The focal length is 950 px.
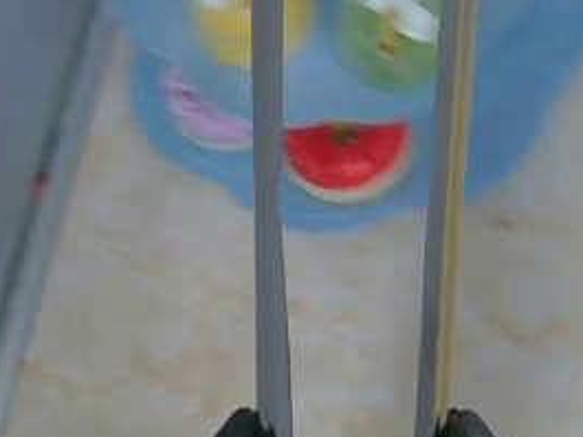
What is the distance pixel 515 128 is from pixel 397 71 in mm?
105

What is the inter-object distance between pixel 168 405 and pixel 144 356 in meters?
0.030

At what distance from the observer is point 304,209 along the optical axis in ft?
1.616

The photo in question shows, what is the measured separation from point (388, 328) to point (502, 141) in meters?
0.111

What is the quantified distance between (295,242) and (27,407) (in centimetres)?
17.3

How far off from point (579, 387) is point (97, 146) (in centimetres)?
29.6

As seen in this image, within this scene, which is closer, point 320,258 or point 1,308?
point 320,258

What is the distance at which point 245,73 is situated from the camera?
1.398 feet

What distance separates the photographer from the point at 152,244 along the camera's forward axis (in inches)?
20.83

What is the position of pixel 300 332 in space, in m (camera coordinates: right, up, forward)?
(0.005, -0.060, 0.497)

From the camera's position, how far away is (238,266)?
0.514 m

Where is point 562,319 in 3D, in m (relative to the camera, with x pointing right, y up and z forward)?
(0.136, -0.051, 0.466)

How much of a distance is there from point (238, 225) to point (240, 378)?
0.083 meters

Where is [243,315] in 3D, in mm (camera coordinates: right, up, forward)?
(-25, -52, 507)

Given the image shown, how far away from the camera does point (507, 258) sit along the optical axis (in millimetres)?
481

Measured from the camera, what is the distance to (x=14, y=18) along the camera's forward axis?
1.891 ft

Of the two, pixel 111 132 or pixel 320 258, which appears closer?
pixel 320 258

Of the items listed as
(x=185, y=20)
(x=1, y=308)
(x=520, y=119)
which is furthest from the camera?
(x=1, y=308)

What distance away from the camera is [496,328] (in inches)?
18.63

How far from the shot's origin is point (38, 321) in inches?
21.02

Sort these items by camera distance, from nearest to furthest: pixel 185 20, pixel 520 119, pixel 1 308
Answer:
1. pixel 185 20
2. pixel 520 119
3. pixel 1 308

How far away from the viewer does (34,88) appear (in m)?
0.591
